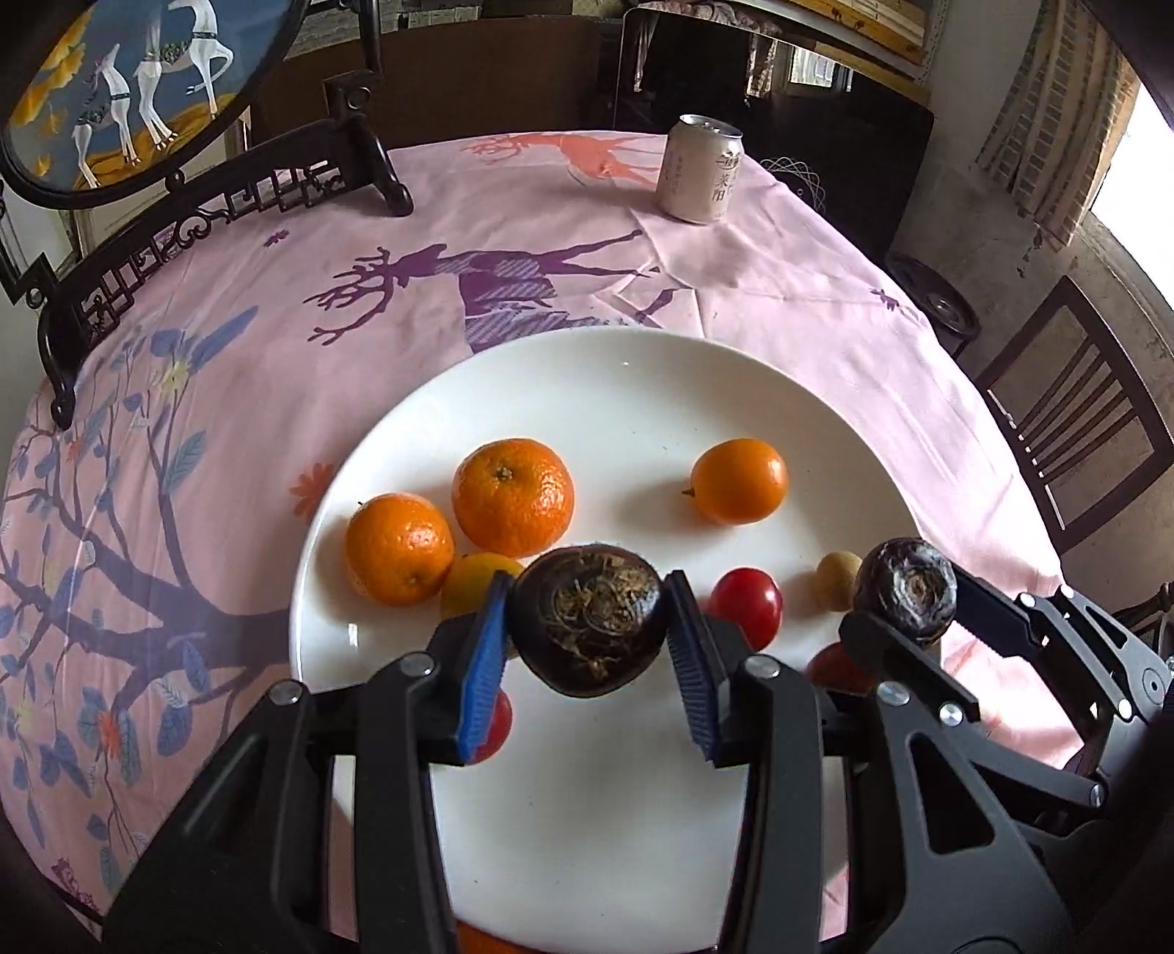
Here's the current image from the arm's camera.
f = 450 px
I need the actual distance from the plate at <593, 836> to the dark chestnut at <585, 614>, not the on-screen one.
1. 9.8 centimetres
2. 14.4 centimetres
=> 1. 9.8 centimetres
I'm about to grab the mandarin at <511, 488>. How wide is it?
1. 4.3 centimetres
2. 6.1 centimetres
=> 1. 4.3 centimetres
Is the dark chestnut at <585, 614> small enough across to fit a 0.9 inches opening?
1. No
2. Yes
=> 1. No
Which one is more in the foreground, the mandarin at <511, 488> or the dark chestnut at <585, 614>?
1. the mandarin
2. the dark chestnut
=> 2. the dark chestnut
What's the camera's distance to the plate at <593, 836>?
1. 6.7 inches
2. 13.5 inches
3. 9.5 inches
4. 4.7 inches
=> 4. 4.7 inches
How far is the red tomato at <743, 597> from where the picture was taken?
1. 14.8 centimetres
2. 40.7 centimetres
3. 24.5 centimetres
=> 1. 14.8 centimetres
